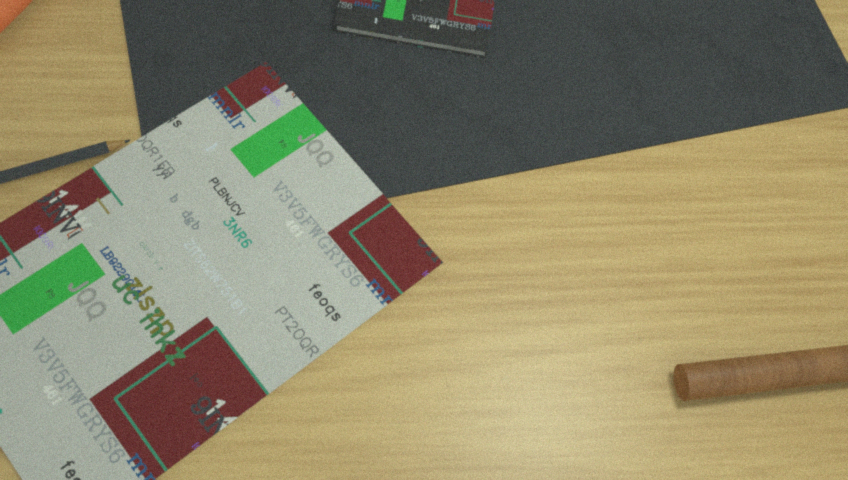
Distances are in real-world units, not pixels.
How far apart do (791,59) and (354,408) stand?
0.46m

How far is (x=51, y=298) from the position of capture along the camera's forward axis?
22.95 inches

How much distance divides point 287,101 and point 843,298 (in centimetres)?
43.3

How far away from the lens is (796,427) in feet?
1.95

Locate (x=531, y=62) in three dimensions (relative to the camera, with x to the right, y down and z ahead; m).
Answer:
(0.085, -0.140, 0.694)

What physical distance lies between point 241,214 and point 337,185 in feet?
0.23

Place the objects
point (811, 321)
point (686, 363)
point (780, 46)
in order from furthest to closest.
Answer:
point (780, 46), point (811, 321), point (686, 363)

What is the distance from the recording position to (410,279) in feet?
2.00

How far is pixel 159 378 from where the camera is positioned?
56.8cm

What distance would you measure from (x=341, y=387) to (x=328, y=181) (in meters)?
0.15

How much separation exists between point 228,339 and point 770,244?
39.7 centimetres

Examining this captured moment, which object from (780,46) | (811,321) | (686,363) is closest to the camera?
(686,363)

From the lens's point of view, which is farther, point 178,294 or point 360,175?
point 360,175

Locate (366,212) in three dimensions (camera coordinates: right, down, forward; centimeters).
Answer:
(-4.1, -2.0, 62.9)

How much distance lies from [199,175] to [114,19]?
0.508 feet

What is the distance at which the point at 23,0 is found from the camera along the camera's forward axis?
659mm

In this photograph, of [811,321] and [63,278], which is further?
[811,321]

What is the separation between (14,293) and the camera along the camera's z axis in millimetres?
582

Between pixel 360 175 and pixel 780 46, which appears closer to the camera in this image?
pixel 360 175

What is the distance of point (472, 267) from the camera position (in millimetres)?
622

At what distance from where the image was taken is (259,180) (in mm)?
631

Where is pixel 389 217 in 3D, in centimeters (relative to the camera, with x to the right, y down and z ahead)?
(-2.5, -1.6, 62.9)

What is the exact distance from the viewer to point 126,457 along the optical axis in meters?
0.55
